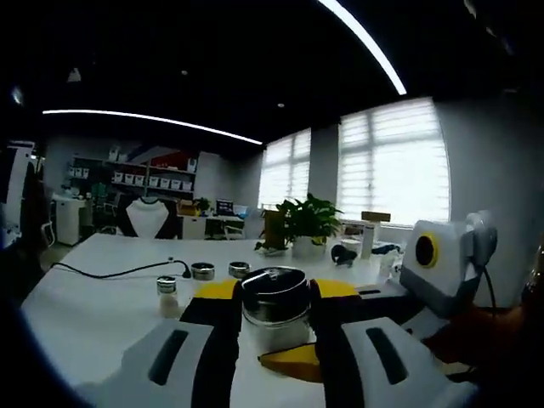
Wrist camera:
### Could you work out the distance between the surface at (344, 188) and the surface at (299, 151)? [m] Roughly is fine. Answer in a sentence.
In the real scene, the surface at (344, 188) and the surface at (299, 151) are separated by 1.3 m, point to point.

### The surface at (386, 70) or the surface at (422, 206): which one is farther away from the camera? Answer in a sentence.
From the camera's viewpoint, the farther of the surface at (386, 70) and the surface at (422, 206) is the surface at (422, 206).

### What's the camera's distance to the surface at (299, 151)? [m] Roughly is fine. Answer in a sentence.
In this image, the depth of the surface at (299, 151) is roughly 3.5 m.

### The surface at (281, 244) nearer to the lens than the surface at (344, 188)?
yes

### If I'm looking through this camera, how far away is the surface at (417, 282)? [m] Roughly is fine. Answer in a sentence.
Seen from the camera, the surface at (417, 282) lies at a depth of 0.1 m.

### Give the 3D distance separating the surface at (229, 214) and the surface at (422, 206). [m] Roughly is fine. Answer in a sentence.
The direct distance between the surface at (229, 214) and the surface at (422, 206) works out to 3.2 m.

